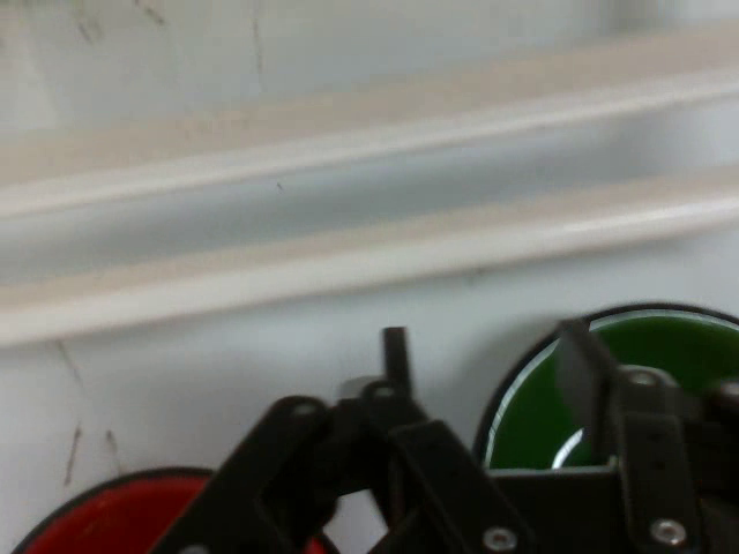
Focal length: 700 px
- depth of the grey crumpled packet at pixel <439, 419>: not found
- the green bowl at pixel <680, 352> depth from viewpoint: 286 millimetres
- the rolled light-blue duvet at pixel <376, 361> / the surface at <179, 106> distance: not in frame
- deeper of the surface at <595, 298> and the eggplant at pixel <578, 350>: can't see any eggplant
